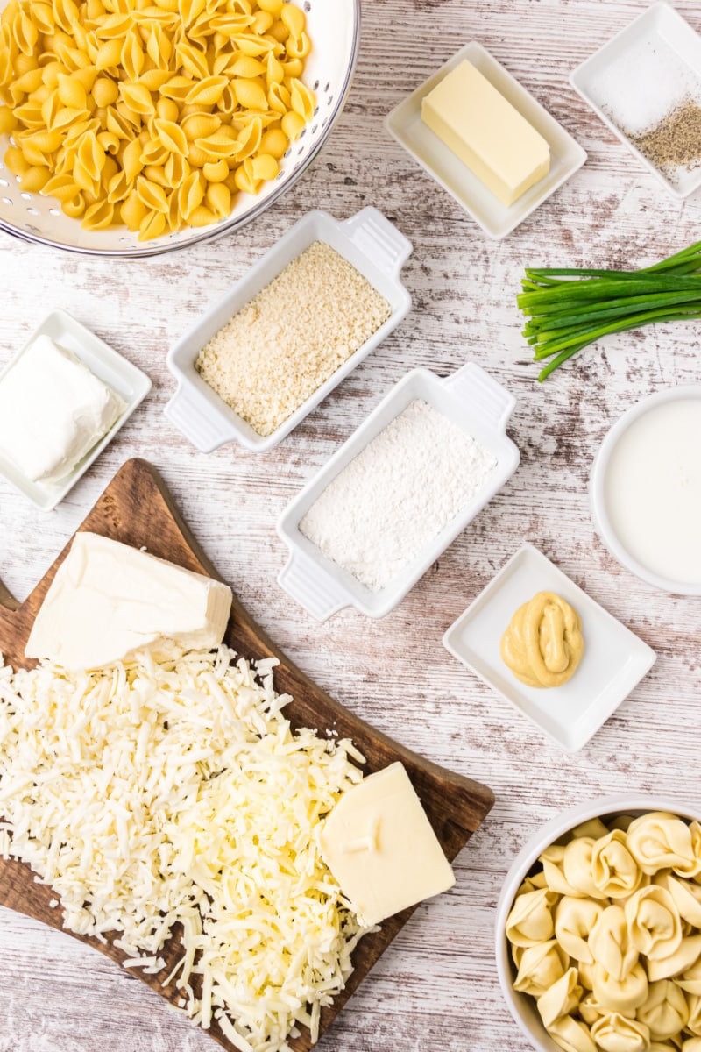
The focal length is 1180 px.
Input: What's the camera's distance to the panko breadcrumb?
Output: 27.1 inches.
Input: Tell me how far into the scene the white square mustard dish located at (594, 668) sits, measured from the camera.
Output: 28.0 inches.
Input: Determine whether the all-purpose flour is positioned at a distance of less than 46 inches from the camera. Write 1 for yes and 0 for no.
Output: 1
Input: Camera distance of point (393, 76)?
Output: 28.1 inches.
